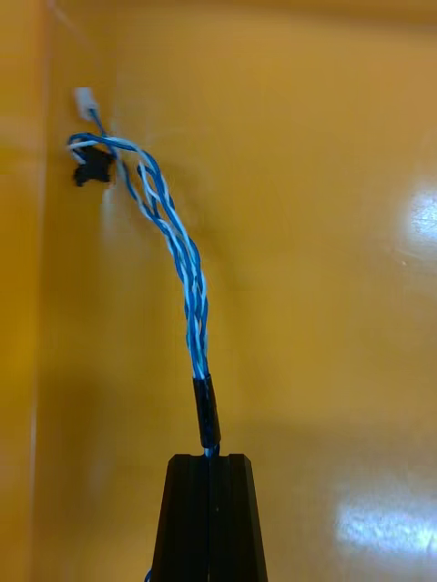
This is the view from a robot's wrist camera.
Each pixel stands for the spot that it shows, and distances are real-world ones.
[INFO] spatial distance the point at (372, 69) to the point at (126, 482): 172 mm
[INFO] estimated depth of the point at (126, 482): 142 mm
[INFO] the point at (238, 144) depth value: 119 mm
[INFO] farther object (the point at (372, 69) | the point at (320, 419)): the point at (320, 419)
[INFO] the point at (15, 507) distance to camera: 141 mm
